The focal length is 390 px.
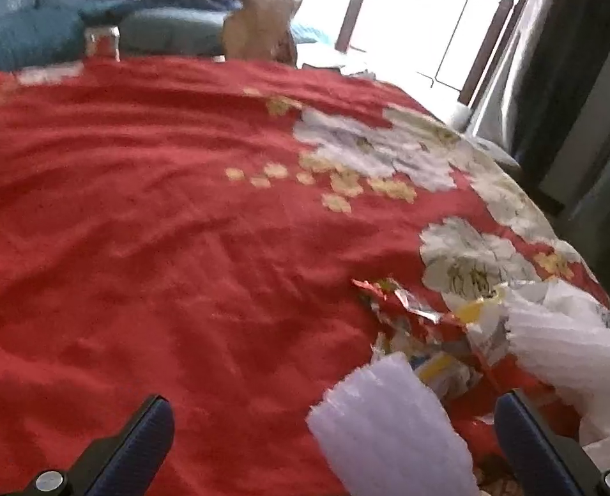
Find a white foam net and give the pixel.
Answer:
(394,461)

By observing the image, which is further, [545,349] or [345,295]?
[345,295]

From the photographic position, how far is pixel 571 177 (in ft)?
5.555

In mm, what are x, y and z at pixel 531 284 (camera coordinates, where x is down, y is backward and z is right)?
(17, -186, 121)

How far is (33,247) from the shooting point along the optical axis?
186 mm

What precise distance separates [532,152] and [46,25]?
2.395 metres

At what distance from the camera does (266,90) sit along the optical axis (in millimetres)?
445

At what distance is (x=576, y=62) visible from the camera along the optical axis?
134.8 cm

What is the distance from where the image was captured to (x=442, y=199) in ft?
1.050

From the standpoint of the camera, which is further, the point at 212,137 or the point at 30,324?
the point at 212,137

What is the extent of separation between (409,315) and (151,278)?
131 mm

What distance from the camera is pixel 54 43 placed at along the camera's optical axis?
1.278m

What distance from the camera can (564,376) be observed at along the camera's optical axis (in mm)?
118

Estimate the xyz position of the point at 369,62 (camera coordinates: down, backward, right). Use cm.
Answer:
(-114.9, -222.0, 37.7)

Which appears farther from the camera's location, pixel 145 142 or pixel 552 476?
pixel 145 142

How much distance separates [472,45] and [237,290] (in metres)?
2.243

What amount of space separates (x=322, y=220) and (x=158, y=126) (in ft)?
0.580

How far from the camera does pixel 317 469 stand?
13.8cm
